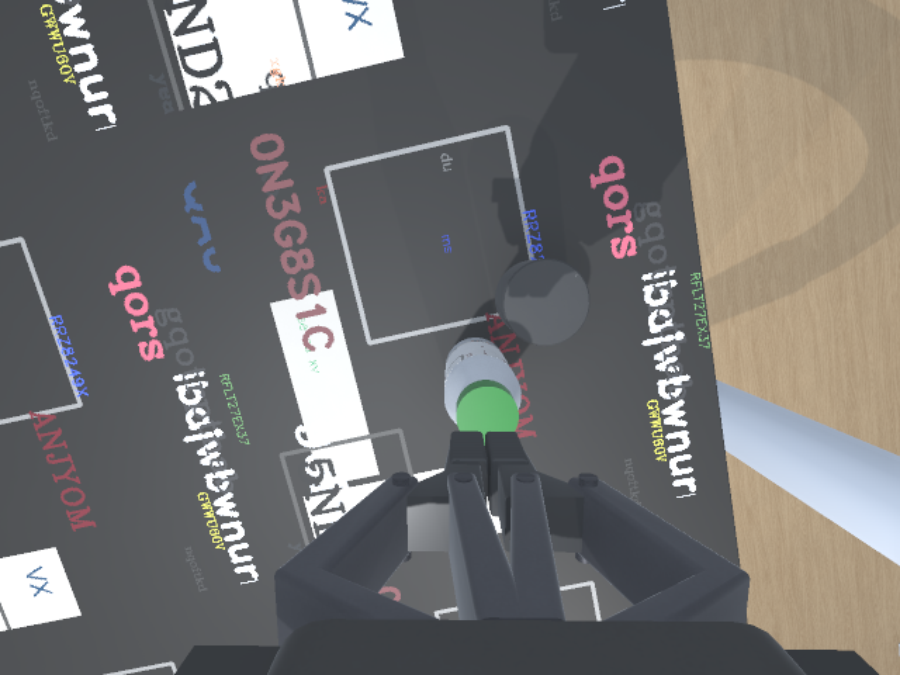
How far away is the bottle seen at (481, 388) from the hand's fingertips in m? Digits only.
0.068

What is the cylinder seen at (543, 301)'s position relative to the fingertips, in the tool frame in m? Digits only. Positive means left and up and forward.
(-0.044, 0.042, 0.130)

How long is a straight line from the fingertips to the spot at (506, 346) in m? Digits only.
0.180

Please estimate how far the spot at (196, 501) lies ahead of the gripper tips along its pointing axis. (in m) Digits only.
0.178

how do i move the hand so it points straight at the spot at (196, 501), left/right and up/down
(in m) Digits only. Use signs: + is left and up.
(0.205, -0.113)

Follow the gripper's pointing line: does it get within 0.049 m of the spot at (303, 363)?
No.

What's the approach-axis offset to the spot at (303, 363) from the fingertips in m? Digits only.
0.177

